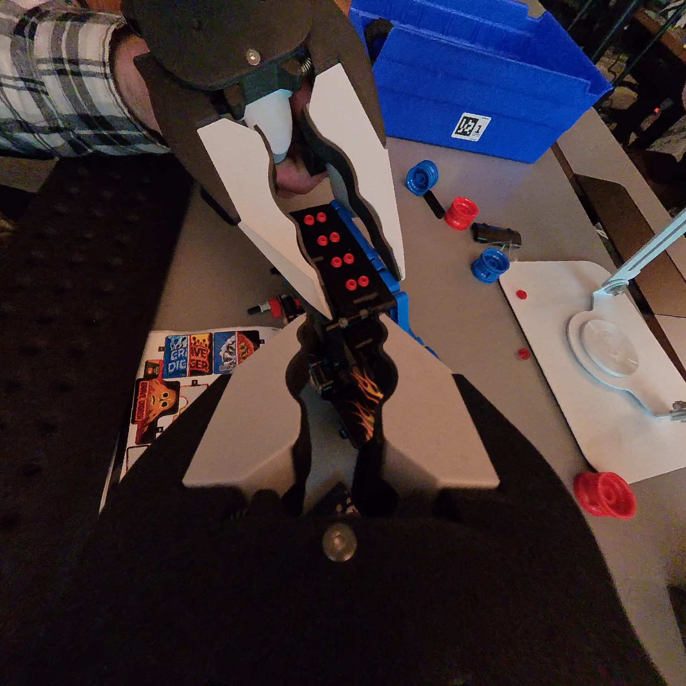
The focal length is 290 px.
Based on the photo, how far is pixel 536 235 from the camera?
359 millimetres

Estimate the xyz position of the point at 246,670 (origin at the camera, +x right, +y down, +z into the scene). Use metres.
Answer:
(-0.012, 0.042, 0.037)

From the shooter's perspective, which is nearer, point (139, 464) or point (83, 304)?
point (139, 464)

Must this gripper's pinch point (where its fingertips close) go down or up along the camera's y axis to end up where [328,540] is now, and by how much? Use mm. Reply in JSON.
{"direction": "down", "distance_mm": 49}

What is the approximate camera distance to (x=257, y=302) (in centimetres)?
23.7

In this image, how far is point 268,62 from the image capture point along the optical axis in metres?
0.122

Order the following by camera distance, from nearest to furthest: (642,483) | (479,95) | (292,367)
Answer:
1. (292,367)
2. (642,483)
3. (479,95)

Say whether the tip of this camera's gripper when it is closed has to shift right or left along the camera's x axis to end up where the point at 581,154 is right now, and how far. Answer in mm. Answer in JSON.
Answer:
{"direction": "right", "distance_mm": 402}

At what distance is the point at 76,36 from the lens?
18.6 cm

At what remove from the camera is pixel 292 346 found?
10.5 centimetres

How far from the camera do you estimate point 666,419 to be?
271mm

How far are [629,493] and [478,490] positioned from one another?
250 mm

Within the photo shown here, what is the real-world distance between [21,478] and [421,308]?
28.5 cm

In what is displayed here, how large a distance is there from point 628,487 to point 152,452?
307 mm

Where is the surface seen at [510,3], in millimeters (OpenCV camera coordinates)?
(242, -489, 414)

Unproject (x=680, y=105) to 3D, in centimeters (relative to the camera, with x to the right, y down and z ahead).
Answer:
(180.6, -126.9, 154.0)

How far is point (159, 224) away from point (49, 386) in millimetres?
139

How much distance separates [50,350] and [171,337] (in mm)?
63

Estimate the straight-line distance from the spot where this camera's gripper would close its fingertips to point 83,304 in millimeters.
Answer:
172

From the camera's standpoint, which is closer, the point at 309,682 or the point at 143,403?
the point at 309,682

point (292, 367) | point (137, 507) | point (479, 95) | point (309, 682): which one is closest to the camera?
point (309, 682)

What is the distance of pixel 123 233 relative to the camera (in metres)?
0.214

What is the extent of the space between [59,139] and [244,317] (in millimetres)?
201

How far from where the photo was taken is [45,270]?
190 millimetres

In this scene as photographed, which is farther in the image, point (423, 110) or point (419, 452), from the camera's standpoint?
point (423, 110)

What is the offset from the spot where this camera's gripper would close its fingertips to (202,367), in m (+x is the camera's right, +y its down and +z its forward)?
(-0.101, 0.032, 0.053)

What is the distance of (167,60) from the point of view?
11.5 centimetres
